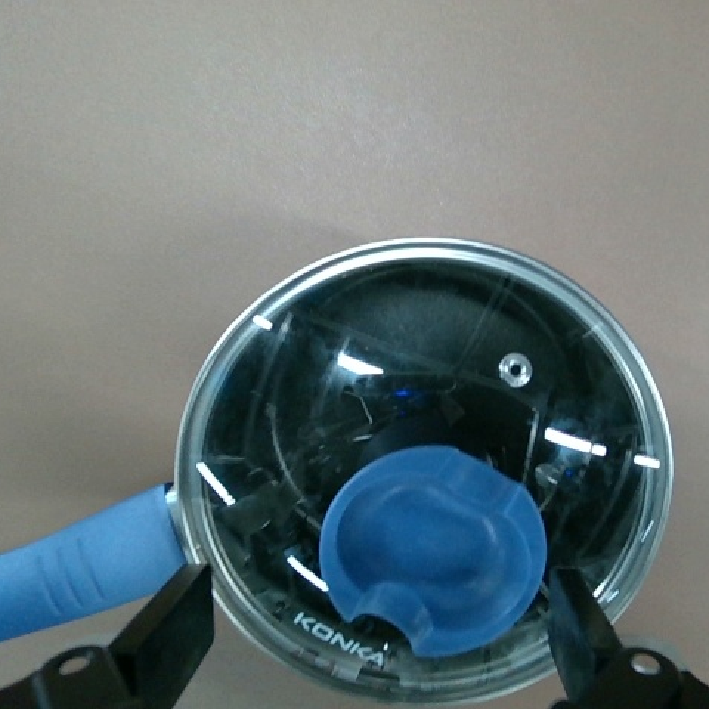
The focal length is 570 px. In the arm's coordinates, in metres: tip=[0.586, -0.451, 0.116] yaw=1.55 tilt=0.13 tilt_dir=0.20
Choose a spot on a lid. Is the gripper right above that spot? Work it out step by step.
Lid: at (396, 346)
Where the gripper would land: (383, 577)
Error right in the picture: about 0.005 m
Error up in the picture: about 0.059 m
Picture right, in the arm's axes = (cos(yaw), sin(yaw)) = (cos(1.55), sin(1.55)) = (0.021, 1.000)
Picture up, in the arm's axes = (-sin(yaw), cos(yaw)) = (-1.000, 0.021)
Move = error right * picture right + error up * picture up = 0.005 * (0.021, 1.000) + 0.059 * (-1.000, 0.021) = (-0.059, 0.006) m
Target = tip + move = (0.586, -0.451) + (-0.059, 0.006) = (0.527, -0.445) m
Length of the move = sqrt((-0.059)^2 + 0.006^2) = 0.059 m
Lined up (within 0.02 m)? 0.059 >= 0.02, so no
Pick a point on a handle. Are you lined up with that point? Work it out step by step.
Handle: at (114, 557)
Where the gripper would land: (383, 577)
Error right in the picture: about -0.098 m
Error up in the picture: about -0.013 m (measured in the arm's xy plane; from this camera angle, the point appears above the landing spot)
Picture right, in the arm's axes = (cos(yaw), sin(yaw)) = (cos(1.55), sin(1.55)) = (0.021, 1.000)
Picture up, in the arm's axes = (-sin(yaw), cos(yaw)) = (-1.000, 0.021)
Move = error right * picture right + error up * picture up = -0.098 * (0.021, 1.000) + (-0.013) * (-1.000, 0.021) = (0.011, -0.098) m
Target = tip + move = (0.586, -0.451) + (0.011, -0.098) = (0.597, -0.549) m
Length of the move = sqrt(0.011^2 + (-0.098)^2) = 0.099 m
Lined up (within 0.02 m)? 0.099 >= 0.02, so no
